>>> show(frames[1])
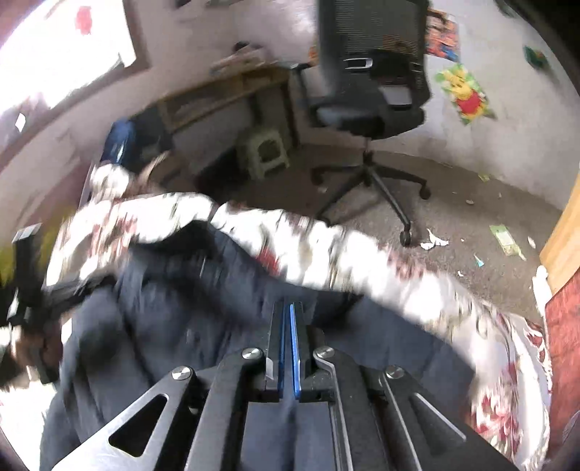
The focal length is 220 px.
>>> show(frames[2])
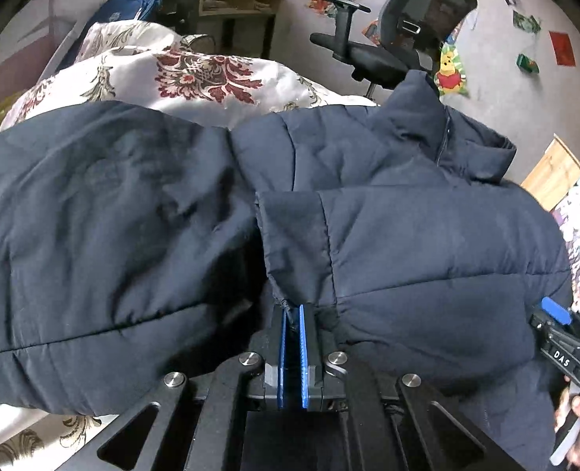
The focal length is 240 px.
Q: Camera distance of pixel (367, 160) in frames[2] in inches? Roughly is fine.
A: 8 in
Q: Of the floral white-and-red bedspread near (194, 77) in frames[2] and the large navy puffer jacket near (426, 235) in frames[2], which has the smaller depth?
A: the large navy puffer jacket
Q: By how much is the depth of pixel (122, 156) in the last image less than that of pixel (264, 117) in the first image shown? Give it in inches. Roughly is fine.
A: 56 in
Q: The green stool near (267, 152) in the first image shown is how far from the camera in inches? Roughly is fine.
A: 51 in
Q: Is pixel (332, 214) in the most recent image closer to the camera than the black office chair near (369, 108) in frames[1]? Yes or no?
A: yes
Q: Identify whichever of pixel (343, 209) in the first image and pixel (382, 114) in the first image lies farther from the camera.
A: pixel (343, 209) in the first image
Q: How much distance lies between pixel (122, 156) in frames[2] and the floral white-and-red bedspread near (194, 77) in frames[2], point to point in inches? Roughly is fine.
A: 7 in
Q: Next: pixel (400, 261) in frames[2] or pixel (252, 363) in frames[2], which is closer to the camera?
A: pixel (252, 363) in frames[2]
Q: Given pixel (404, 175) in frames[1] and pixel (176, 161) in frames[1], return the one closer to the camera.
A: pixel (176, 161) in frames[1]
